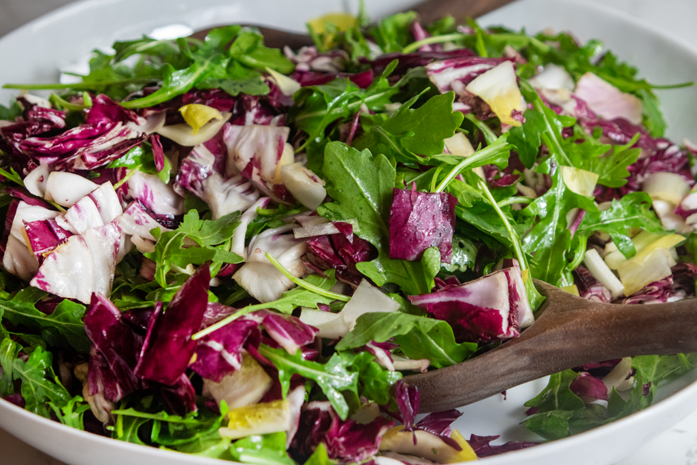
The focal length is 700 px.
Q1. Can you measure the radicchio leaf located at (482, 307) to the green leafy green located at (371, 213) in inches? Return JSON.
A1. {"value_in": 2}

Q2. How far is the purple radicchio piece located at (90, 139) to the leaf stem located at (506, 226) in inches? Return JSON.
A2. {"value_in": 7}

Q3. Which has more distance from the camera: the radicchio leaf located at (482, 307) or the purple radicchio piece located at (90, 139)? Return JSON.
A3. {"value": "purple radicchio piece"}

Q4. Work out which of the green leafy green located at (371, 213) and the spot at pixel (532, 195) is closer to the camera. Return JSON.
A4. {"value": "green leafy green located at (371, 213)"}

Q5. How far does the camera sit from the leaf stem located at (506, 226) in inches? Return JSON.
A5. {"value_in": 10}

